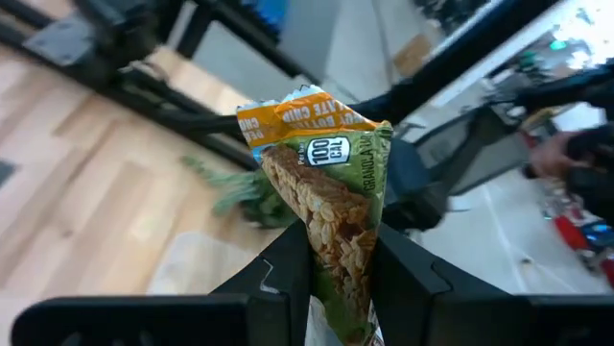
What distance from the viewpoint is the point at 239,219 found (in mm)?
498

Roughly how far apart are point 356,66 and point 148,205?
10.409 feet

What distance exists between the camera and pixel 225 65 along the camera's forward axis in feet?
6.237

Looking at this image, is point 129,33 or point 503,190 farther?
point 503,190

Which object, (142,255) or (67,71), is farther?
(67,71)

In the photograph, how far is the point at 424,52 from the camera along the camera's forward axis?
154.00 inches

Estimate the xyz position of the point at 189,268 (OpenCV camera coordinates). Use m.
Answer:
(-0.160, 0.123, 0.411)

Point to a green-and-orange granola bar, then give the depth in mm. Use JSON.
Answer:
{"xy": [326, 206], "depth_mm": 79}

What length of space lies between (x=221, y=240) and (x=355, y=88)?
275.2 centimetres

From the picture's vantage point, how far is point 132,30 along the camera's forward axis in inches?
15.05

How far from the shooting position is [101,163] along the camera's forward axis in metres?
0.405

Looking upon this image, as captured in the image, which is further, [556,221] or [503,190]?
[556,221]

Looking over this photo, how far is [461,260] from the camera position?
8.820 ft

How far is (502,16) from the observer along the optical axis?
0.339m

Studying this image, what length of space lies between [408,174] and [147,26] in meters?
1.762

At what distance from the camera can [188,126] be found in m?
0.495

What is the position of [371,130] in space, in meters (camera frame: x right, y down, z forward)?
(0.016, -0.012, 0.080)

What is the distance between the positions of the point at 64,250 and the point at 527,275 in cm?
426.3
